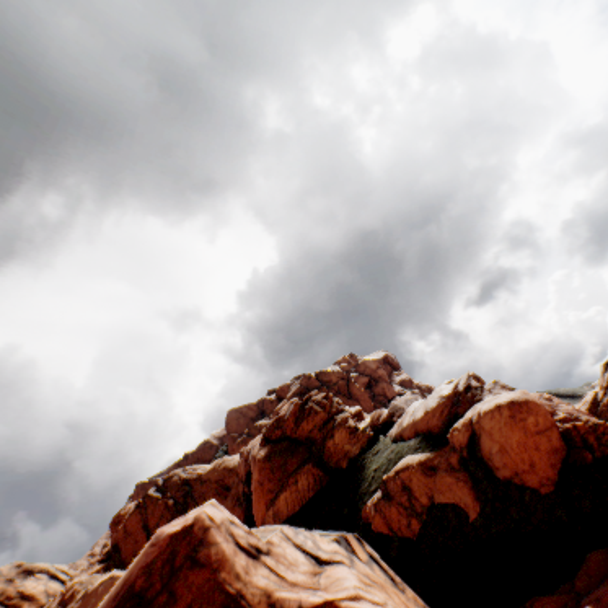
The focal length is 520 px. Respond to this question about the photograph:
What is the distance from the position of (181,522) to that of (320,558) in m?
4.61

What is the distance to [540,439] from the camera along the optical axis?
28.7 m

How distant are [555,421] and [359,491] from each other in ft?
53.4

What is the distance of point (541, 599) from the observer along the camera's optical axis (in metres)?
23.4

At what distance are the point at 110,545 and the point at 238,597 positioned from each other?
65.9 m

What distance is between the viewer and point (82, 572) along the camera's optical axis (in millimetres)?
78519

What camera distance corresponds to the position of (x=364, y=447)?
45061mm

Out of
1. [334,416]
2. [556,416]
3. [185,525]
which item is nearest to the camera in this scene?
[185,525]

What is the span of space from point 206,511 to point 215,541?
86cm

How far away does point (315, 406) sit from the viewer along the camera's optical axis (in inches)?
1964

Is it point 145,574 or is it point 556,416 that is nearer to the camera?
point 145,574

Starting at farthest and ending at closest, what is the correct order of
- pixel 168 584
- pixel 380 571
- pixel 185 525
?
pixel 380 571 > pixel 185 525 > pixel 168 584

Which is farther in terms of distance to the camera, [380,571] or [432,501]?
[432,501]

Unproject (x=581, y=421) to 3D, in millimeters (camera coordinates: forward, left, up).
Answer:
(31258, -16650, -6894)

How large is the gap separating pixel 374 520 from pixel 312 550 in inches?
845

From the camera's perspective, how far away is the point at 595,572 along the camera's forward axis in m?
23.2

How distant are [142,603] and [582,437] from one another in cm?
2537

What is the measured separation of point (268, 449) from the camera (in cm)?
5049

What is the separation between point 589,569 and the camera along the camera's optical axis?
77.4ft

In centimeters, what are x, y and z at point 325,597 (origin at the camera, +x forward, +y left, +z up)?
(1198, -51, -626)

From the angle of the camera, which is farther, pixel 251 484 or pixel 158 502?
pixel 158 502

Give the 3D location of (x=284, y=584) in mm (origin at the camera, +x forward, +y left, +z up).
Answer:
(12659, 393, -6307)

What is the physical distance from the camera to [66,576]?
84037mm
